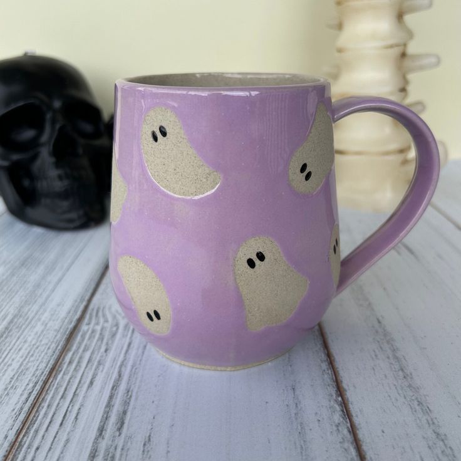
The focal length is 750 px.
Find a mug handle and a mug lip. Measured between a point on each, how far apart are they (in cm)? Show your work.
Mug handle: pixel (411, 194), depth ≈ 30.9 cm
Mug lip: pixel (226, 89), depth ≈ 25.5 cm
Difference in the image plane ≈ 8.3 cm
Depth difference = 30.9 − 25.5 = 5.4 cm
Straight-line distance = √(difference in the image plane² + depth difference²) = √(8.3² + 5.4²) = 9.9 cm
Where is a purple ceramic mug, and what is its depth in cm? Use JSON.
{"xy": [238, 212], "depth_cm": 26.5}
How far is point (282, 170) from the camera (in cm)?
26.5
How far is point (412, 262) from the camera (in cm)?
39.7
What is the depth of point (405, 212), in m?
0.31
